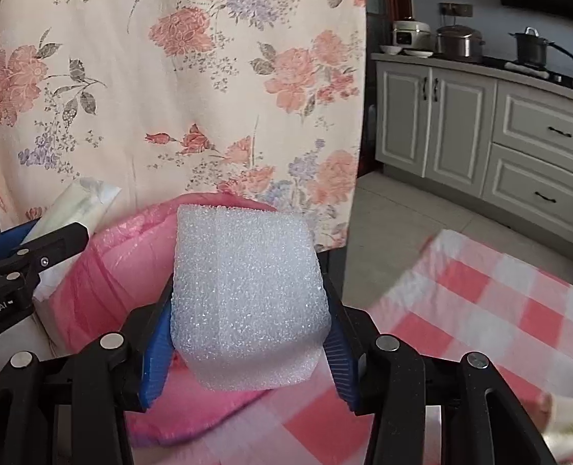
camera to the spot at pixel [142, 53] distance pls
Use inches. about 12.7 in
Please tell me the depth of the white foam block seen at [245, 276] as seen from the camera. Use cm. about 10.5 cm
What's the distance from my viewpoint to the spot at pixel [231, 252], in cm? about 11.1 cm
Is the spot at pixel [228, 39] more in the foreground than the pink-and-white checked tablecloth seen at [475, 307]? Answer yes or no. no
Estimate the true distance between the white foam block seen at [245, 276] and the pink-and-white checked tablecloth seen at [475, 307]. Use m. about 0.296 m
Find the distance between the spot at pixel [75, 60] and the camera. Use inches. about 10.7 in
